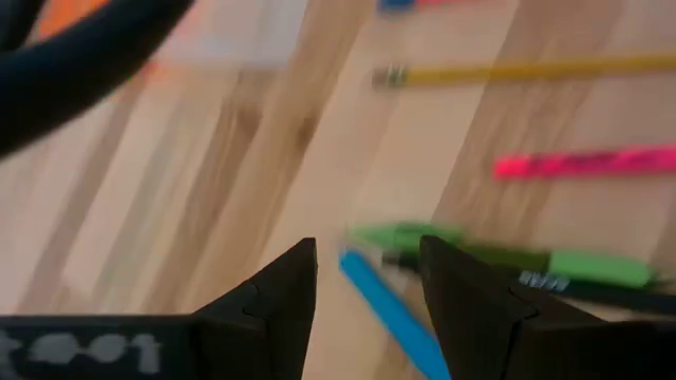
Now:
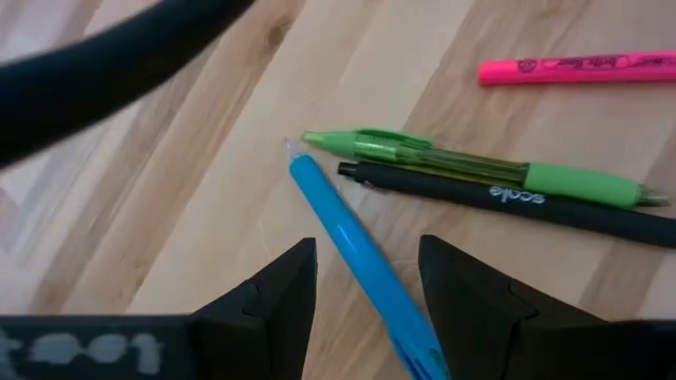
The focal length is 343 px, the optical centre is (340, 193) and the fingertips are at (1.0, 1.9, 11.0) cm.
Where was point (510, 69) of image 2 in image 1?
[522, 166]
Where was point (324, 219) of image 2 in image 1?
[377, 307]
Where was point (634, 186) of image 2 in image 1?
[642, 270]
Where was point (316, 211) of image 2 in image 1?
[368, 302]
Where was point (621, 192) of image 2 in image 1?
[633, 275]
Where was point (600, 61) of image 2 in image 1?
[602, 158]
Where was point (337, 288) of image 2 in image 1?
[396, 367]
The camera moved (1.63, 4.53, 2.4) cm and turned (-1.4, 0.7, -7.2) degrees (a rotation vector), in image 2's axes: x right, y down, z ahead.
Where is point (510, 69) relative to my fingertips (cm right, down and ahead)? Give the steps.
Same point in image 1: (522, 166)
Lens distortion: small
Without the rotation = (522, 166) rotated by (1.4, -0.7, 7.2) degrees = (519, 180)
Shift in y = 180 − 69 = 111 px
Pixels from centre = 180 − 193 = -13 px
Depth = (focal length × move down − pixels from centre × move ahead) / shift = (343 × 4.53 − (-13) × 2.4) / 111 = (1553.79 − (-31.2)) / 111 = 1584.99 / 111 = 14.3 cm
Right of the camera = (x − centre x) × depth / focal length = (510 − 340) × 14.3 / 343 = 7.1 cm
Down from the camera = (y − centre y) × depth / focal length = (69 − 193) × 14.3 / 343 = -5.2 cm
Offset = (right, down, depth) − fingertips = (7.1, -5.2, 14.3) − (1.0, 1.9, 11.0) = (6.1, -7.1, 3.3) cm
Between the fingers? no
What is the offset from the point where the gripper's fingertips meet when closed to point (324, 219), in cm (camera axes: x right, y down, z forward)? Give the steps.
Same point in image 1: (377, 307)
Lens distortion: small
Without the rotation = (377, 307) rotated by (1.4, -0.7, 7.2) degrees = (359, 301)
Shift in y = 301 − 219 = 82 px
Pixels from centre = 301 − 193 = 108 px
Depth = (focal length × move down − pixels from centre × move ahead) / shift = (343 × 4.53 − 108 × 2.4) / 82 = (1553.79 − 259.2) / 82 = 1294.59 / 82 = 15.8 cm
Right of the camera = (x − centre x) × depth / focal length = (324 − 340) × 15.8 / 343 = -0.7 cm
Down from the camera = (y − centre y) × depth / focal length = (219 − 193) × 15.8 / 343 = 1.2 cm
Offset = (right, down, depth) − fingertips = (-0.7, 1.2, 15.8) − (1.0, 1.9, 11.0) = (-1.7, -0.7, 4.8) cm
Between the fingers? no
